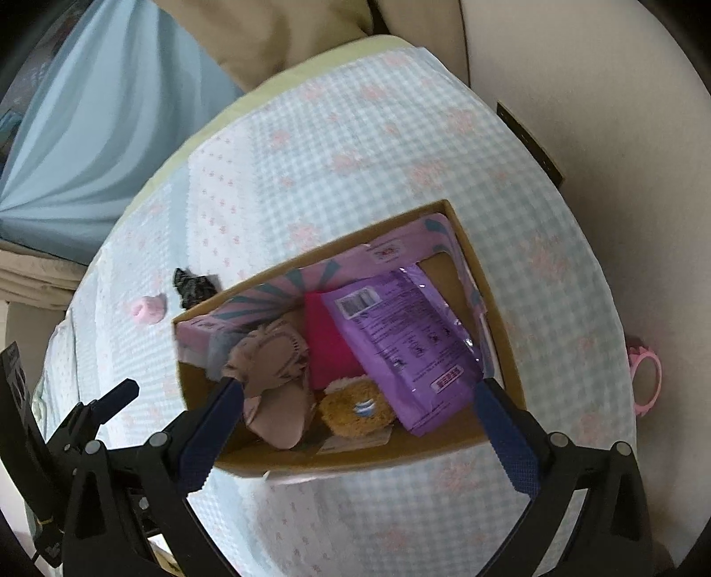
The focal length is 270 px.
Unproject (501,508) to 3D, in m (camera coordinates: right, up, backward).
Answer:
(0.155, -0.222, -0.194)

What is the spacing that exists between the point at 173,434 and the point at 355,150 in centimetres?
36.1

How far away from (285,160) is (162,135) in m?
0.660

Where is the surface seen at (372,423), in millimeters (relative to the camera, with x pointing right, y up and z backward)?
(14, -96, -198)

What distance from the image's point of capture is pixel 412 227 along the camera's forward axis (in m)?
0.202

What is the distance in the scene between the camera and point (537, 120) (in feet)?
1.171

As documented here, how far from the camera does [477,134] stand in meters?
0.274

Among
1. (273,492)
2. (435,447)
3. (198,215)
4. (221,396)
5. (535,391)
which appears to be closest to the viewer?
(221,396)

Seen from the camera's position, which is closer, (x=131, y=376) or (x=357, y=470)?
(x=357, y=470)

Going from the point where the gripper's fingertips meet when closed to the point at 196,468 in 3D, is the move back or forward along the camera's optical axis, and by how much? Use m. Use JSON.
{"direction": "back", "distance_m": 0.065}

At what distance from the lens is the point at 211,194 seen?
0.415 meters

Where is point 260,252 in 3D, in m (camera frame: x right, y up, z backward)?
(-0.127, 0.062, -0.351)

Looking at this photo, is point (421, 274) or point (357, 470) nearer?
point (357, 470)

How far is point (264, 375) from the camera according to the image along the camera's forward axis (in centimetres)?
22.3

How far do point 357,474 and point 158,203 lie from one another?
66.3 centimetres

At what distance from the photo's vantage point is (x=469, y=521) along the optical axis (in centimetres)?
20.2

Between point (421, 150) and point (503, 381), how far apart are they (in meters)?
0.276

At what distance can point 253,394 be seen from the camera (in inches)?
8.66

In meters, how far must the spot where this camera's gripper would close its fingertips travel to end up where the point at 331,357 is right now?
0.112

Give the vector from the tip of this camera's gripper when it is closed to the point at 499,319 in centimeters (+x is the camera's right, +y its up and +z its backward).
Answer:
(8.9, 2.4, -2.5)

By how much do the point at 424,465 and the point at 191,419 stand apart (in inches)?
9.49

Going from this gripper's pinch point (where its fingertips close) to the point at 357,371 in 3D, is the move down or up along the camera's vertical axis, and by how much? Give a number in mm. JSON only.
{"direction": "down", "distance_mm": 24}

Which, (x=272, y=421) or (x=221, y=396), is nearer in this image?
(x=221, y=396)

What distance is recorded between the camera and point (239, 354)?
22.2 centimetres

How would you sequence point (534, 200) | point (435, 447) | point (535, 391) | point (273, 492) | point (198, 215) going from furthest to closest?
1. point (198, 215)
2. point (273, 492)
3. point (534, 200)
4. point (535, 391)
5. point (435, 447)

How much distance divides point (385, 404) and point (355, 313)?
0.082 m

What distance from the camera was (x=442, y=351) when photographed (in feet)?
0.728
